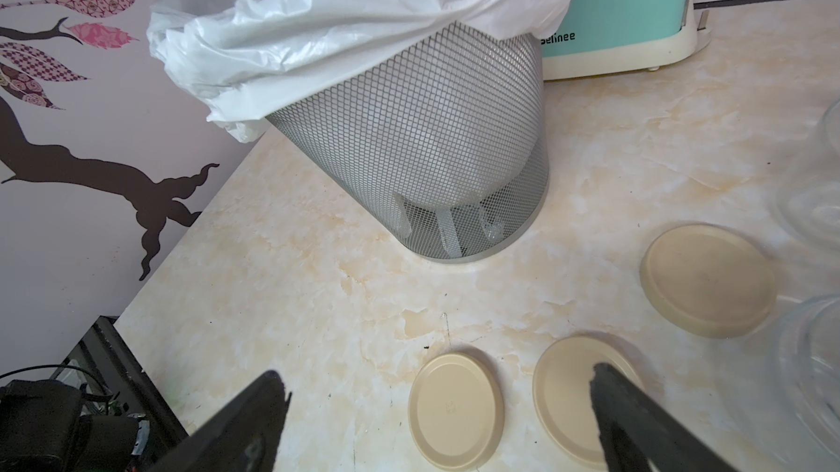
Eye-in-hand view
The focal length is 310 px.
(1) To retreat from the white bin liner @ (288, 13), should a gripper at the image's centre head left or right in the picture?
Solution: right
(2) Suppose this photo were printed on window glass so it reads correctly from indoors. Seen from indoors, is the round beige lid @ (456, 417) to the right or left of the white bin liner @ (288, 13)?
Solution: right
